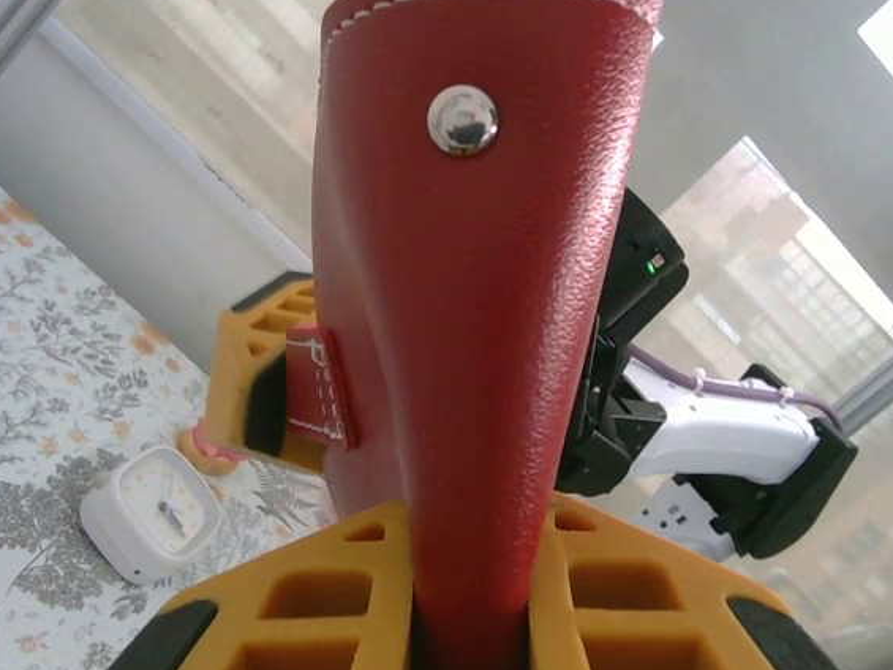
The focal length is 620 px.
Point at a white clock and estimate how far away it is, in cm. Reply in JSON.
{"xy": [152, 517], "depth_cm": 47.1}
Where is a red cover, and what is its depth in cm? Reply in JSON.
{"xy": [460, 266], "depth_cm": 5.7}
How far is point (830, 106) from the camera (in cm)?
75.0
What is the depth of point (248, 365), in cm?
13.0
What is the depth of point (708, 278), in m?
0.808
